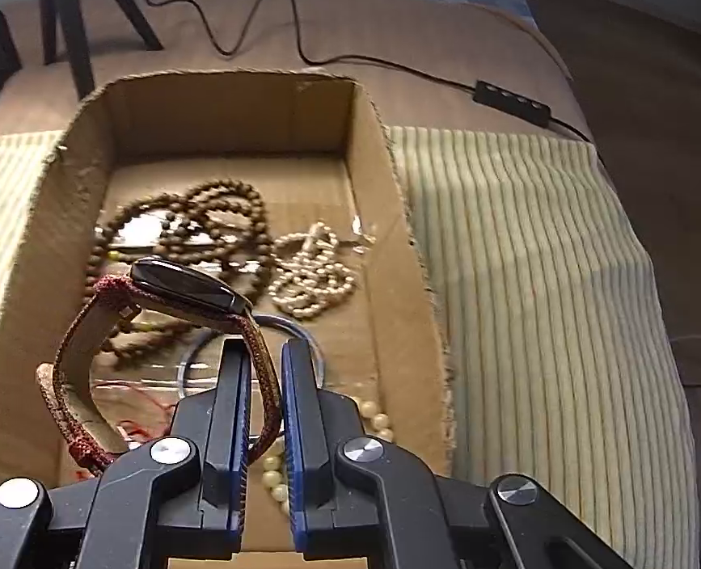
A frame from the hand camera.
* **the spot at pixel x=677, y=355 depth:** 67 cm
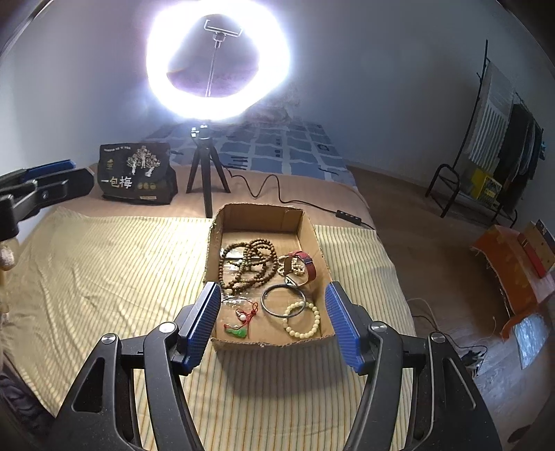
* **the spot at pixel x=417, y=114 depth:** 131 cm
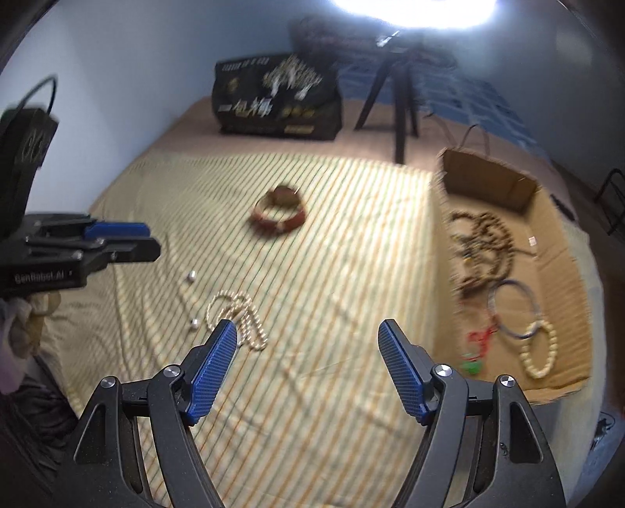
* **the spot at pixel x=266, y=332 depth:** 20 cm
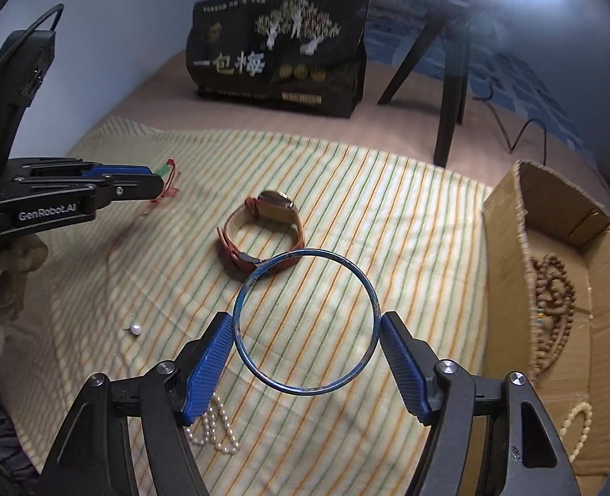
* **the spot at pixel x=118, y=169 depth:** 14 cm
